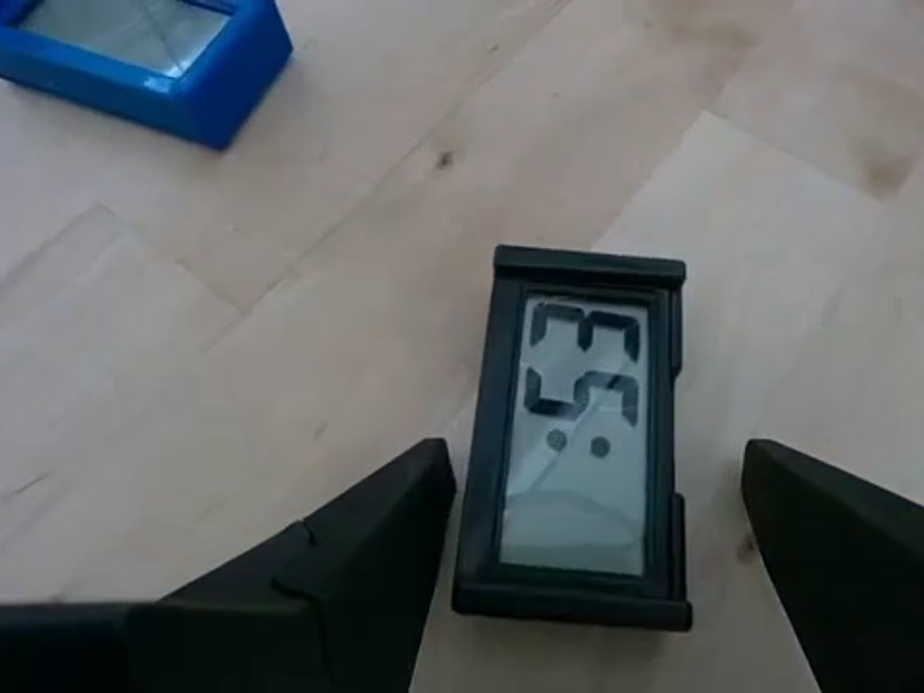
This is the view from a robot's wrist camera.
In the pointing direction, the distance still to close between the jaws and the blue block at <197, 104> is 3 cm.
Depth aside, aligning with the blue block at <197, 104> needs a move of 7 cm left and 6 cm up.
